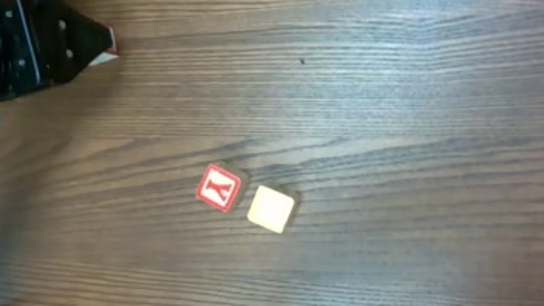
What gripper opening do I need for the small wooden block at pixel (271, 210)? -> 1.2 inches
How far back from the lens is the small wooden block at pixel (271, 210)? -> 15.4 inches
